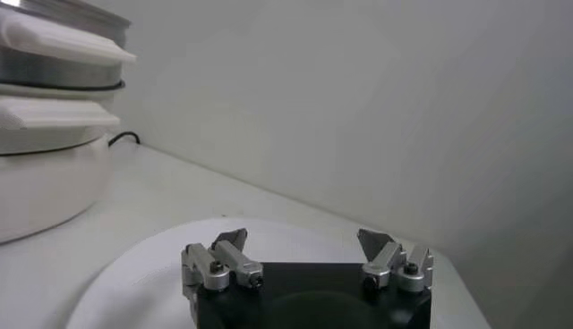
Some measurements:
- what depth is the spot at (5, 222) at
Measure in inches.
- Approximately 9.9 in.
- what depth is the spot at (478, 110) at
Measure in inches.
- Approximately 17.3 in.
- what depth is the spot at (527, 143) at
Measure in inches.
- Approximately 17.0 in.
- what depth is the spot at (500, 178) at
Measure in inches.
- Approximately 17.9 in.
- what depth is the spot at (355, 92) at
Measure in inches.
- Approximately 18.8 in.
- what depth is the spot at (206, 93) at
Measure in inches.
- Approximately 21.6 in.
